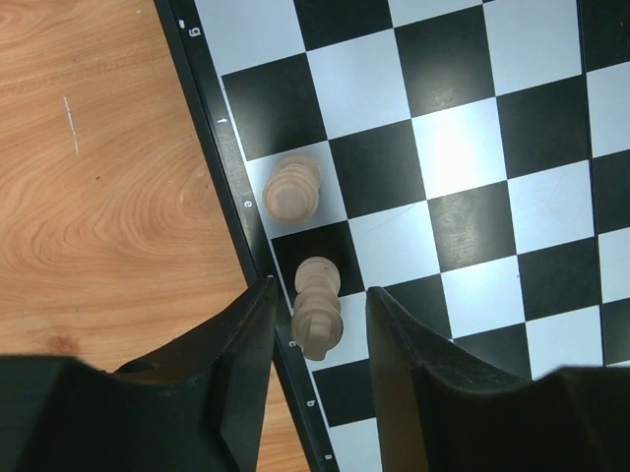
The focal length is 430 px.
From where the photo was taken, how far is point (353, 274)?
174 millimetres

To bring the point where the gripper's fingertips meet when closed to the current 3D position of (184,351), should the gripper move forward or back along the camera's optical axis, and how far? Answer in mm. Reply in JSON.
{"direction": "back", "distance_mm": 65}

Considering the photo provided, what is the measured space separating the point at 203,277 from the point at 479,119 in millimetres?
133

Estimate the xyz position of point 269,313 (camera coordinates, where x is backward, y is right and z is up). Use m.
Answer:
(-0.135, -0.014, -0.025)

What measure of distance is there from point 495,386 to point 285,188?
0.073 m

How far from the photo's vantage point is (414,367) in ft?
0.250

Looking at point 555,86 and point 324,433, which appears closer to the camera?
point 555,86

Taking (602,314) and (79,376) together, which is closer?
(79,376)

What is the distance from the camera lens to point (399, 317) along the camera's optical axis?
0.353 feet

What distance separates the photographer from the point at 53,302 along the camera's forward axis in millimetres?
197

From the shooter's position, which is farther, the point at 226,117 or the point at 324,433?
the point at 324,433

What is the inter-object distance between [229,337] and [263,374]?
3.9 cm

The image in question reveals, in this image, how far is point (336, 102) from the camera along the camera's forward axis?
15.5cm

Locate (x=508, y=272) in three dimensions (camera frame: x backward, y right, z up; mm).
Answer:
(-173, 80, -15)

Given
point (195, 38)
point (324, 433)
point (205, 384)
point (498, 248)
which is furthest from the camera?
point (324, 433)

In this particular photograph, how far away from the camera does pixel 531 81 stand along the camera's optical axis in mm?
152

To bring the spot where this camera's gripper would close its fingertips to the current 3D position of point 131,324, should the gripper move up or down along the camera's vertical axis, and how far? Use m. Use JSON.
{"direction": "down", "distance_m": 0.021}

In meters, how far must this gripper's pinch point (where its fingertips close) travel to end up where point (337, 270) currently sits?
0.024

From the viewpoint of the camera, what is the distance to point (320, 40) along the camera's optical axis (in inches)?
5.88

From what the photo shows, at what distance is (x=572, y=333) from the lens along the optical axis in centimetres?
18.1

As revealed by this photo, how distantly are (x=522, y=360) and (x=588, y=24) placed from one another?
0.135 metres

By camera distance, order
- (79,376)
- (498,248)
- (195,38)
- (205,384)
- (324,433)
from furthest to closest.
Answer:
(324,433) → (498,248) → (195,38) → (205,384) → (79,376)

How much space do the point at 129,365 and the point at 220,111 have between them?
106 millimetres

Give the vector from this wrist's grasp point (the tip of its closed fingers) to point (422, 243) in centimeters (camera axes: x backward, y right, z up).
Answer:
(-2.1, 4.2, 1.7)

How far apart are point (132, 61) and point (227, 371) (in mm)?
139

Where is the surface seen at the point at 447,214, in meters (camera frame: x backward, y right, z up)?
(-0.166, 0.052, 0.008)

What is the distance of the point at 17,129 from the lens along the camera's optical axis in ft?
0.574
